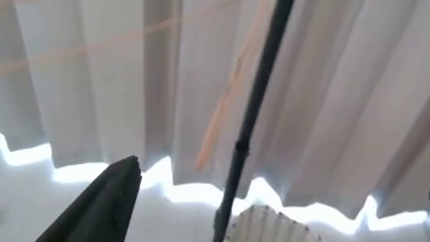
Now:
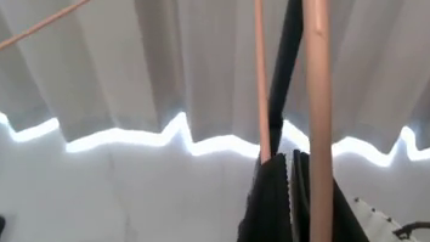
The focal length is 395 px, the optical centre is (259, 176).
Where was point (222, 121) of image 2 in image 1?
[204, 169]
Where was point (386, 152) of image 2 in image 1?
[352, 218]
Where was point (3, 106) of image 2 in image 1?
[3, 125]
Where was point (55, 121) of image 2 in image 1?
[48, 146]
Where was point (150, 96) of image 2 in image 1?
[140, 137]
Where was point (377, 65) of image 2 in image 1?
[345, 137]
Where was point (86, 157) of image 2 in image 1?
[71, 187]
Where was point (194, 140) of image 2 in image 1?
[175, 183]
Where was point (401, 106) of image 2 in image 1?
[369, 174]
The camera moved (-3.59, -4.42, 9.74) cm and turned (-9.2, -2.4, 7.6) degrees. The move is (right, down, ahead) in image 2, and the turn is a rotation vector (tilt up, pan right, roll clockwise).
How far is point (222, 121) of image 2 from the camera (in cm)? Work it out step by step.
Same point in image 1: (204, 169)
Lens distortion: small
With the camera's turn undone = (204, 169) rotated by (9.2, 2.4, -7.6) degrees = (215, 112)
Parallax in y = 112 - 121 = -9 px, too small to triangulate
Depth ~ 124.5 cm
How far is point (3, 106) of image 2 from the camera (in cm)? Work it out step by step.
Same point in image 1: (3, 125)
Lens distortion: too large to triangulate
Depth ~ 116.2 cm
